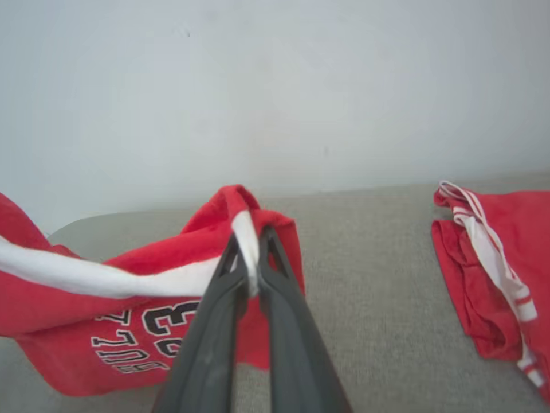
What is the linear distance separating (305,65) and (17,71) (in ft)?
1.887

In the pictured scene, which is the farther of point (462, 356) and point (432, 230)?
point (432, 230)

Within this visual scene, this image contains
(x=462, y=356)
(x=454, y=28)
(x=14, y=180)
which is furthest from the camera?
(x=14, y=180)

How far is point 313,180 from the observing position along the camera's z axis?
529 mm

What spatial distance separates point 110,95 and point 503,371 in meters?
0.643

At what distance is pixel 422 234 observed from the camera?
0.907ft

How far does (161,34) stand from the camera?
425 millimetres

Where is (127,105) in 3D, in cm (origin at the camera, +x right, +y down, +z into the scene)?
(-27.7, -19.0, 51.4)

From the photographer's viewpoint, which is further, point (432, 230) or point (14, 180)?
point (14, 180)

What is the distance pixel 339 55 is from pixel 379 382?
0.386 metres

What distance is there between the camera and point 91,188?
0.682 m

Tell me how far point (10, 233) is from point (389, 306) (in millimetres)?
246

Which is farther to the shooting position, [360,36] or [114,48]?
[114,48]

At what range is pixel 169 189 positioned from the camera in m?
0.623

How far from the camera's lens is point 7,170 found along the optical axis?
0.722 metres

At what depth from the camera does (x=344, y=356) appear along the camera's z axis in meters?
0.204

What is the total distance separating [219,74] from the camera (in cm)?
44.4

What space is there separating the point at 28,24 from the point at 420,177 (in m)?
0.733

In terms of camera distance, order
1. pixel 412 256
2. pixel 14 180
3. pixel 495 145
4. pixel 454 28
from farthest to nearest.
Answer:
pixel 14 180, pixel 495 145, pixel 454 28, pixel 412 256

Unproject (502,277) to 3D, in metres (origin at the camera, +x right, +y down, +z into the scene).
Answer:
(0.156, 0.048, 0.195)

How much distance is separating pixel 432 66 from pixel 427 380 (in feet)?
1.226

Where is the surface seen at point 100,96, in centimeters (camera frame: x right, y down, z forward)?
(-33.2, -20.9, 51.6)

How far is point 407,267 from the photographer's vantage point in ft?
0.823
